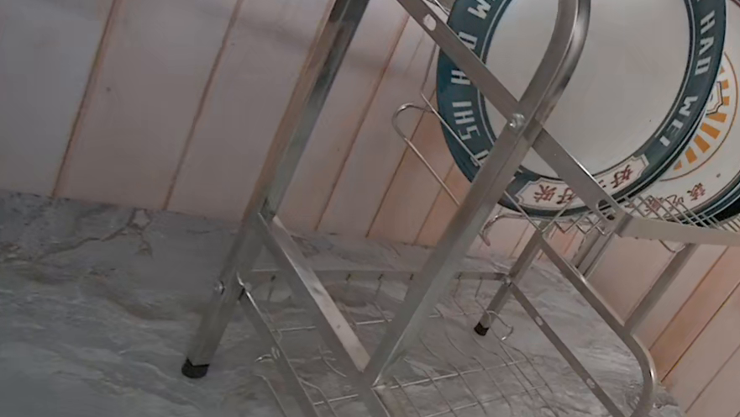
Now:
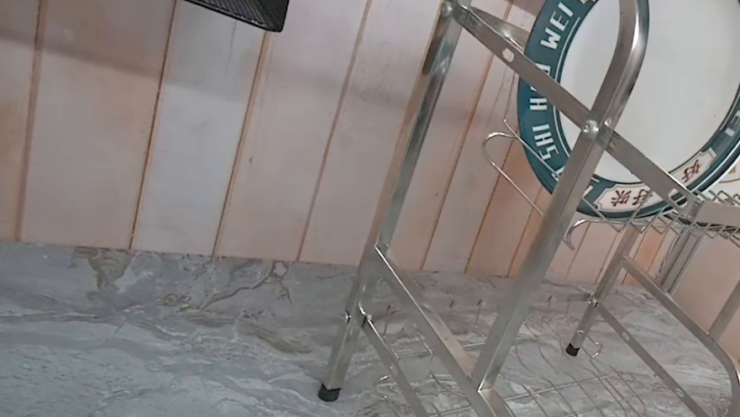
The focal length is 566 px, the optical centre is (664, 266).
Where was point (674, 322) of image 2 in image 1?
[588, 307]
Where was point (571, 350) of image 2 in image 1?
[479, 329]
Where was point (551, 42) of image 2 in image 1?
[480, 11]
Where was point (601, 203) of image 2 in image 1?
[523, 197]
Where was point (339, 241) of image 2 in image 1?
[218, 191]
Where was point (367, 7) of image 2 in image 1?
out of view
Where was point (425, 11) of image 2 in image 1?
out of view
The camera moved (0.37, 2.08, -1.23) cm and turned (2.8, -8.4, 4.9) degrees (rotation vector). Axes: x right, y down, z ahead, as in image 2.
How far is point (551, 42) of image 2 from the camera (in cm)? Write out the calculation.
Match in image 1: (480, 11)
Lens distortion: small, but non-square pixels can throw off triangulation
Depth ≈ 41.8 cm
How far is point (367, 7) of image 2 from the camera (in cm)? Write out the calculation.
Match in image 1: out of view, so can't triangulate
Depth ≈ 56.0 cm
